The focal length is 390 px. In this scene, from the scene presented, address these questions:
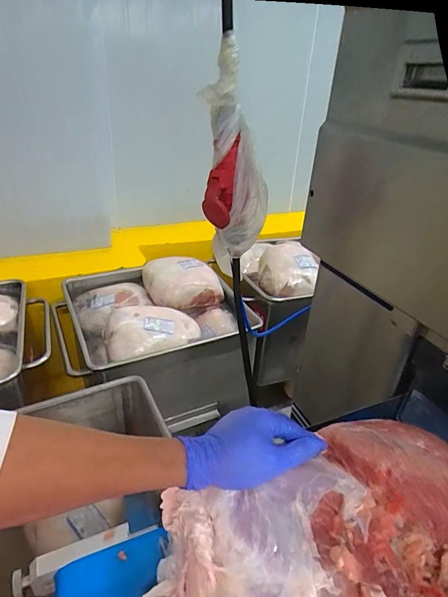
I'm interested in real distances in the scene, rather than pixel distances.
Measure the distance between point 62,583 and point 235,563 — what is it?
281 mm

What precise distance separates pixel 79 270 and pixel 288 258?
98.7cm

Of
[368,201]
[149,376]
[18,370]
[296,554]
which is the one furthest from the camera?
[149,376]

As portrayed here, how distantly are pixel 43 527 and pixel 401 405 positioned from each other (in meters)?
0.923

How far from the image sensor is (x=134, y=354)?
1.287 meters

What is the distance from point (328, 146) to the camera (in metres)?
0.633

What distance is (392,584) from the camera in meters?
0.327

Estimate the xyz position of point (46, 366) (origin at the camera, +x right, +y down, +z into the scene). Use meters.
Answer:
(-0.635, 0.244, 1.390)

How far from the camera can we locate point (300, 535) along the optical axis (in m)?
0.365

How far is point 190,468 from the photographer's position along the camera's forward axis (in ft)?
1.229

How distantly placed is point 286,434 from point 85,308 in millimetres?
1335

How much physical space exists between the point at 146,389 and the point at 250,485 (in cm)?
85.2

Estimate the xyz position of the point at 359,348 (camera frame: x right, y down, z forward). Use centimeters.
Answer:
(36.0, 13.2, 103.2)

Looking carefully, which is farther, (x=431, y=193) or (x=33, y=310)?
(x=33, y=310)

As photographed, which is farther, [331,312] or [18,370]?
[18,370]

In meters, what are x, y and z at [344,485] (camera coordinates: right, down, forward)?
(0.124, 0.192, 0.398)

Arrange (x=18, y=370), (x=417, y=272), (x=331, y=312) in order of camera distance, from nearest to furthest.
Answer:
(x=417, y=272) < (x=331, y=312) < (x=18, y=370)

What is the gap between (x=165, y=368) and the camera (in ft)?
4.485

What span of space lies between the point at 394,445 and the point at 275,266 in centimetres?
124.2

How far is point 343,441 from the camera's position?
0.463 m

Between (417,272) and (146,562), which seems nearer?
(146,562)

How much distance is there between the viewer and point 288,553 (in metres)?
0.350

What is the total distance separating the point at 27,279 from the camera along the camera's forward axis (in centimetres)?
170.2
